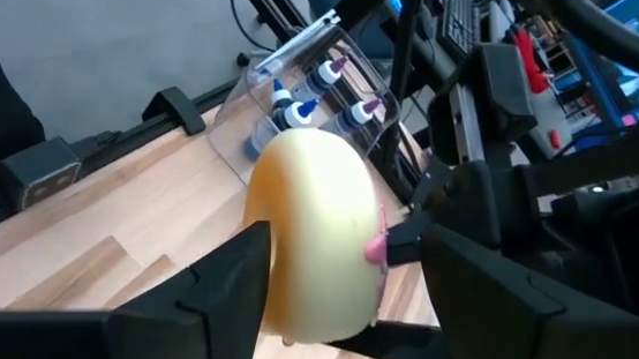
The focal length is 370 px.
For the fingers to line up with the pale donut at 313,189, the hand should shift 1 cm left.
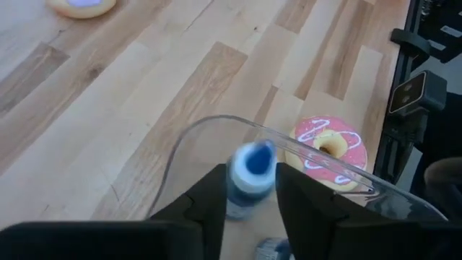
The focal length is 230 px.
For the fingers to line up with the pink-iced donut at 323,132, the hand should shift 8 cm right.
